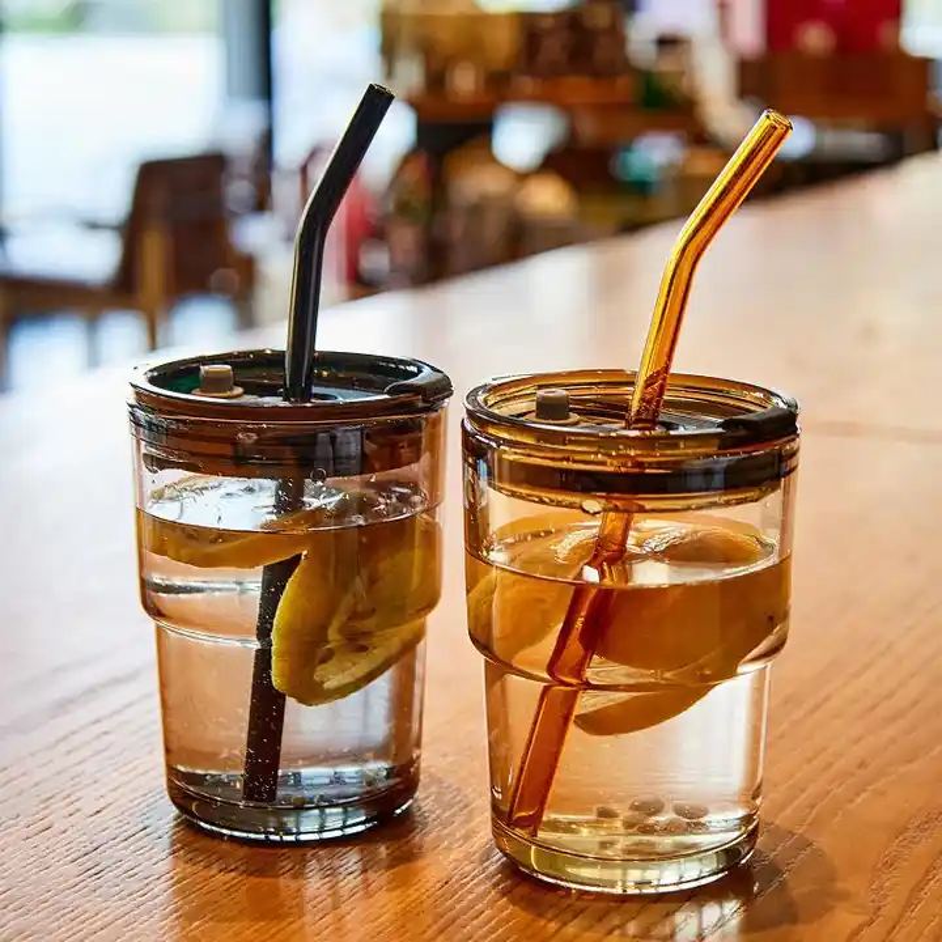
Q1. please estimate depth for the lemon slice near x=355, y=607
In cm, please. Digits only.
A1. 66.2

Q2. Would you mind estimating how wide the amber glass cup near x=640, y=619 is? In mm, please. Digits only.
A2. 79

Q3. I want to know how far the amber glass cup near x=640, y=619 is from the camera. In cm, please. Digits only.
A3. 62.9

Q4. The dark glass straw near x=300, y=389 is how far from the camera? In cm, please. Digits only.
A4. 67.1

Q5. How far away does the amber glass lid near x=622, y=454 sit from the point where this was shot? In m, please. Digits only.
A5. 0.614

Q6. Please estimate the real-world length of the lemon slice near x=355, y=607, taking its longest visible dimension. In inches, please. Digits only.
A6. 2.3

